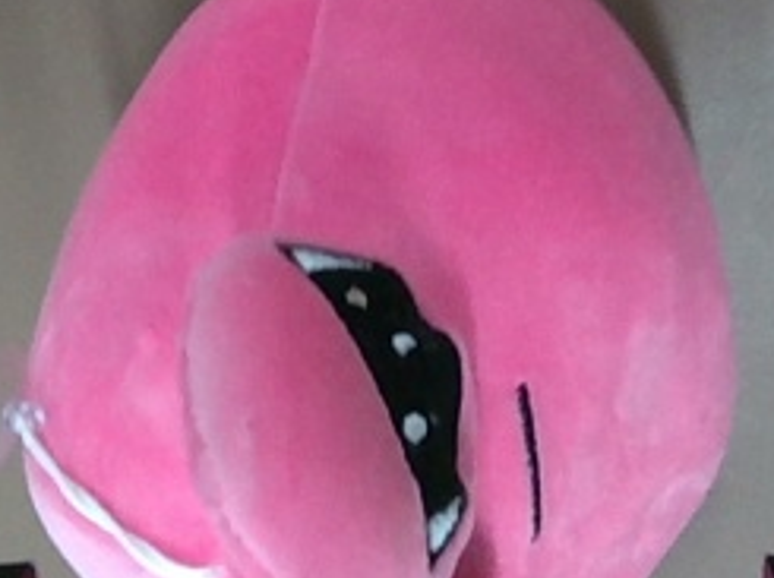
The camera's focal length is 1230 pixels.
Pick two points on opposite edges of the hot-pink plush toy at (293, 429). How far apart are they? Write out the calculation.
True span ≈ 14.9 cm
Edge pixels: (56, 536), (716, 240)
Span in the image = √((716 − 56)² + (536 − 240)²) = 723 px
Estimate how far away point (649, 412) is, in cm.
24.9
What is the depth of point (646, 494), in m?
0.260
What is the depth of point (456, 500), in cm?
18.9
